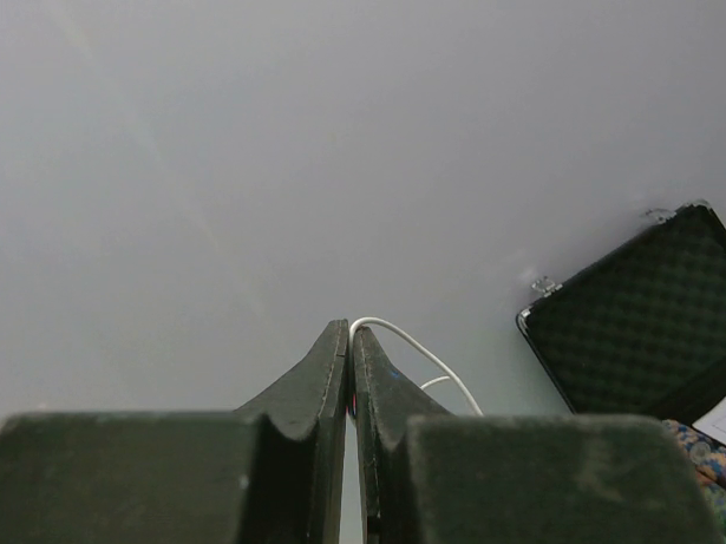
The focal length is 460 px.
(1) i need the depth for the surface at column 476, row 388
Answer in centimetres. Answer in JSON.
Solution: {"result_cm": 63.2}
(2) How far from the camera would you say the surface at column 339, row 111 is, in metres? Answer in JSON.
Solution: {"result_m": 0.561}
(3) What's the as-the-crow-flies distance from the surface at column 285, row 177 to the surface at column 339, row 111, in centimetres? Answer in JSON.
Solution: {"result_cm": 10.3}
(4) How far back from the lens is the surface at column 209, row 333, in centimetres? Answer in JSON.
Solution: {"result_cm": 56.7}
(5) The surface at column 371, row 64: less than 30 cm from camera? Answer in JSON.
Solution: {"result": false}
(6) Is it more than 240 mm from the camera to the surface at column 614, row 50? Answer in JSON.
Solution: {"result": true}
